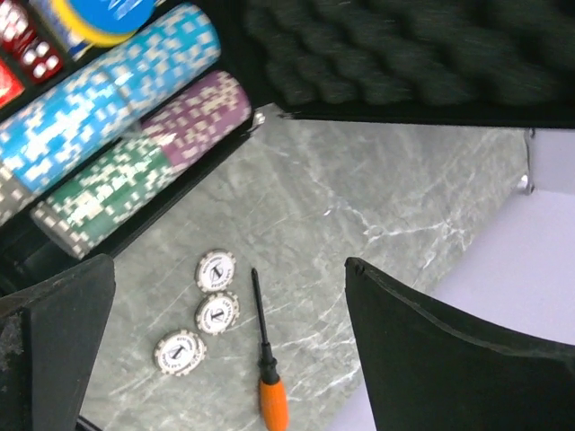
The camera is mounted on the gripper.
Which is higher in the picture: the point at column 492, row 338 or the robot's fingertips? the robot's fingertips
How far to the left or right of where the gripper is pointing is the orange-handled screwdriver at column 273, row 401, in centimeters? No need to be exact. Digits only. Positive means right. +4
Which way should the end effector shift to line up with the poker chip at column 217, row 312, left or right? left
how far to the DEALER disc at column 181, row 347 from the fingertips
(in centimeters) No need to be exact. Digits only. 21
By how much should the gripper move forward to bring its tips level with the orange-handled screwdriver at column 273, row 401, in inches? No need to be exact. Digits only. 1
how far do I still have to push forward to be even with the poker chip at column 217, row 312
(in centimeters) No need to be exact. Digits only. 7
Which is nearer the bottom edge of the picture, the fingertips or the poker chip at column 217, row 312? the poker chip at column 217, row 312
